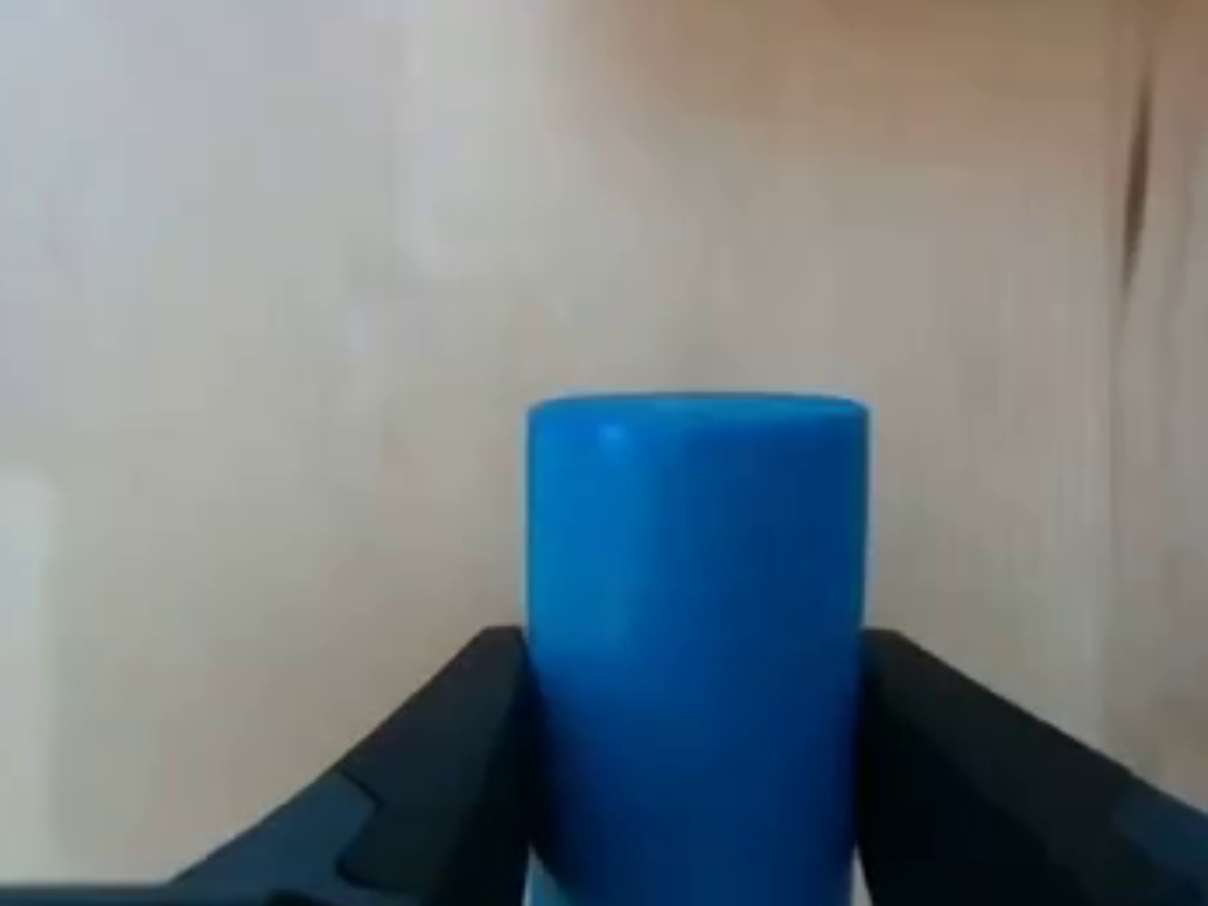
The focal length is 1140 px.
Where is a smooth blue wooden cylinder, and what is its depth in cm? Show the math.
Location: (695, 487)
Opposite edges: (547, 753), (852, 753)
Size in pixels = 852 − 547 = 305 px
Real size ≈ 2.5 cm
Depth = focal length × real size / size in pixels = 1140 × 2.5 / 305 = 9.3 cm
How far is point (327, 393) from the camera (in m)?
0.154
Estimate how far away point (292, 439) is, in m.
0.154
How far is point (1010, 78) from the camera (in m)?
0.150
